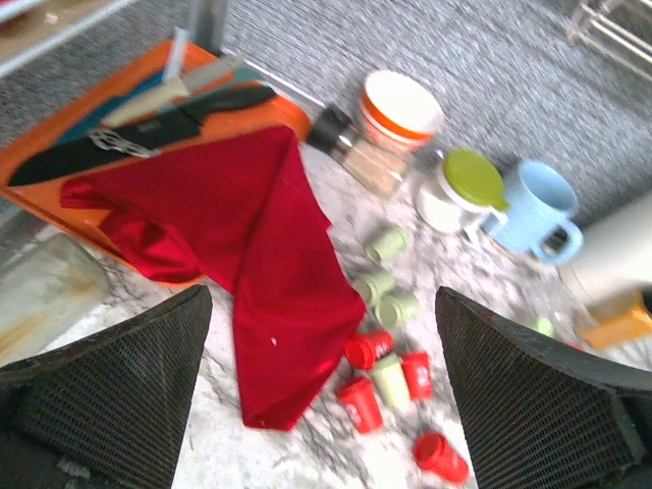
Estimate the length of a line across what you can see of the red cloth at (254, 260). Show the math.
Real size: about 26.9 cm
Opposite edges: (165, 153), (338, 361)
Size in the image = sqrt((338 - 165)^2 + (361 - 153)^2) = 271 px
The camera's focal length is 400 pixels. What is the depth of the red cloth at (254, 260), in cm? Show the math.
Depth = focal length * real size / size in the image = 400 * 26.9 / 271 = 39.7 cm
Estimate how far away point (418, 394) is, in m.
0.38
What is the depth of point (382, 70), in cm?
53.9
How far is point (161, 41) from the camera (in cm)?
50.1
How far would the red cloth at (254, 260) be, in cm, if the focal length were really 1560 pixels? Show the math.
Depth = focal length * real size / size in the image = 1560 * 26.9 / 271 = 154.8 cm
